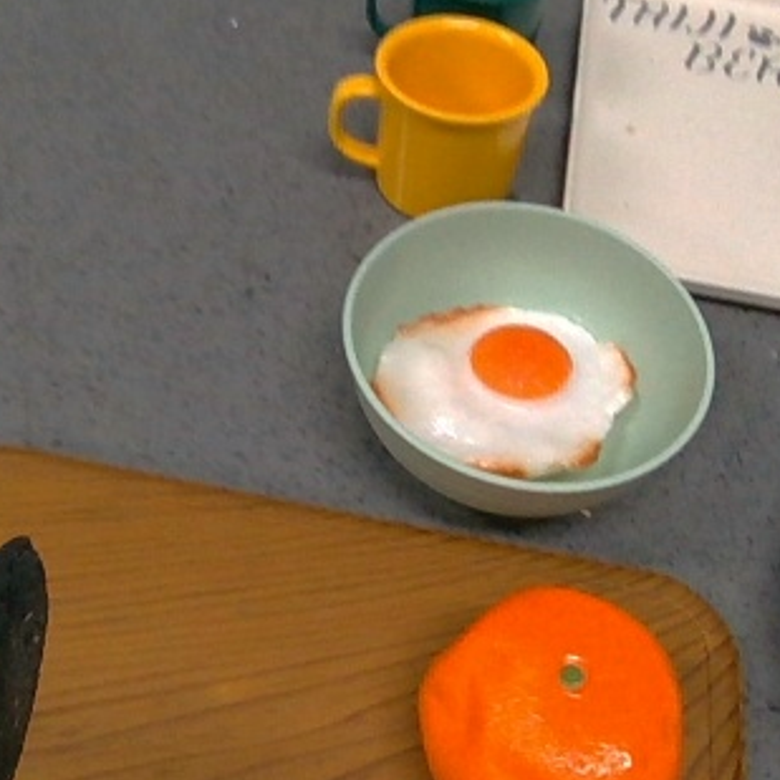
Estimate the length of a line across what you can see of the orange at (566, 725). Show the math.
Physical size ~ 7.2 cm
Edge pixels: (420, 725), (682, 725)
Size in the image = 682 - 420 = 262 px
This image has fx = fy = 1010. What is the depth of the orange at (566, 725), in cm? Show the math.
Distance = focal length * physical size / size in the image = 1010 * 7.2 / 262 = 27.8 cm
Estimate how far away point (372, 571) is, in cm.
35.0
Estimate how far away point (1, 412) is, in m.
0.397
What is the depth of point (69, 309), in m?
0.433
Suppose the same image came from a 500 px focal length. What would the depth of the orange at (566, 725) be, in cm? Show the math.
Distance = focal length * physical size / size in the image = 500 * 7.2 / 262 = 13.7 cm
